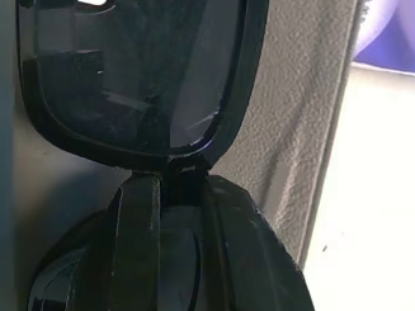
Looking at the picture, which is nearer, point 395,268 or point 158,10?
point 158,10

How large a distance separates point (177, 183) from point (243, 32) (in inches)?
1.50

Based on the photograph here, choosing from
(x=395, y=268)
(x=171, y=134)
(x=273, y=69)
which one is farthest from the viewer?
(x=395, y=268)

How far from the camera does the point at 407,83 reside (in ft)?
0.833

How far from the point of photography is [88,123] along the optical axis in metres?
0.109

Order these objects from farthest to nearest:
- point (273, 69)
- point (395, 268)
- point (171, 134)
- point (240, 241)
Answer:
point (395, 268), point (273, 69), point (171, 134), point (240, 241)

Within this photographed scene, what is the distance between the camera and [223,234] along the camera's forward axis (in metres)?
0.097

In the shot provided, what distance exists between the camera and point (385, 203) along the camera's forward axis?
28.7 centimetres

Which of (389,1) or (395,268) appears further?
(395,268)

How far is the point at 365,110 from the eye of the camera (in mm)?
233

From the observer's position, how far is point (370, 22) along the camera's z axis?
0.174m

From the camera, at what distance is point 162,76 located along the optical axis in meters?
0.111

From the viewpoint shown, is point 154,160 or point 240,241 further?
point 154,160

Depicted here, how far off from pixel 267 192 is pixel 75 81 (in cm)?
8.7

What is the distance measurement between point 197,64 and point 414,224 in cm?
26.3

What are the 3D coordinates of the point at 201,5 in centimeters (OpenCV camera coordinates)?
(-0.1, -3.2, 10.7)

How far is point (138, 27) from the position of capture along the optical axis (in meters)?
0.105

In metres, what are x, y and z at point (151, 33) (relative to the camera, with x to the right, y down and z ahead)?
(-0.012, -0.027, 0.107)

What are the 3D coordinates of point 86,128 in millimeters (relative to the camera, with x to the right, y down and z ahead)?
(-27, -6, 109)

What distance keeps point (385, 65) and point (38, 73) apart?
0.118 m

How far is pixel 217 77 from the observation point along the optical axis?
4.51 inches

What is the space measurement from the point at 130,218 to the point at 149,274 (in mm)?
17
